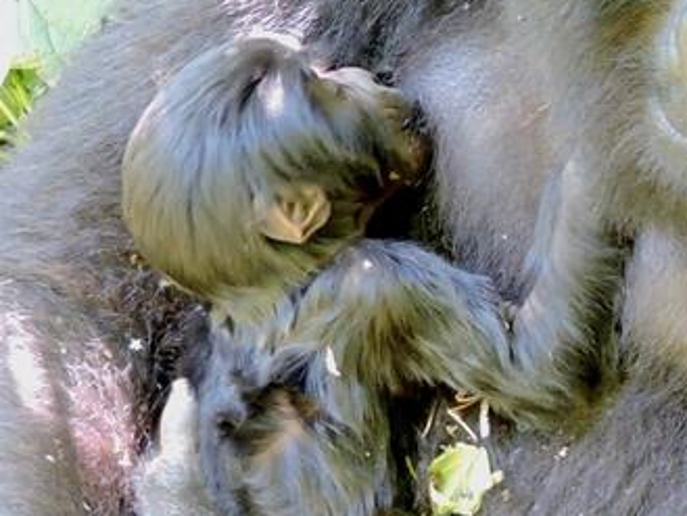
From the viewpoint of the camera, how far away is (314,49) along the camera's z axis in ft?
12.3

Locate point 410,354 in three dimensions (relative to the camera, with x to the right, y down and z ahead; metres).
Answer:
(0.11, 0.16, 3.52)

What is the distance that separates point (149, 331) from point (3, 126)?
3.10 feet

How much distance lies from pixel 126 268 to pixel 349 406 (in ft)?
1.93

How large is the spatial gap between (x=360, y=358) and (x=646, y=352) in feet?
1.58

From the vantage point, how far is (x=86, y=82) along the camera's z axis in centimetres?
391

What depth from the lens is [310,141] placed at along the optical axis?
11.4 feet

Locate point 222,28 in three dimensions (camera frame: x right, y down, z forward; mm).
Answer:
(-211, -403, 3758)

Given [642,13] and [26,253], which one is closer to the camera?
[642,13]

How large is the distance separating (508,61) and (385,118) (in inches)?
9.0

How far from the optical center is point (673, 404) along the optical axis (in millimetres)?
3365

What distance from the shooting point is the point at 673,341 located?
10.9 ft

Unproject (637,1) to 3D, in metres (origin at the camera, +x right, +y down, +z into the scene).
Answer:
(0.42, -0.37, 3.02)

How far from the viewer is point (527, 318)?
136 inches

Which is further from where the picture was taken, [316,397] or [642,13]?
[316,397]

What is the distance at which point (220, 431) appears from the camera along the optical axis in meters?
3.68

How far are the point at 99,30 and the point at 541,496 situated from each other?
1238mm

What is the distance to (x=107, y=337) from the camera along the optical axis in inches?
153

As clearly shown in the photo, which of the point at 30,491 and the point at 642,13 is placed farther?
the point at 30,491

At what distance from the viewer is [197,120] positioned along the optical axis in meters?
3.55

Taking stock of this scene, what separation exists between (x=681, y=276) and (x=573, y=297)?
0.19 m
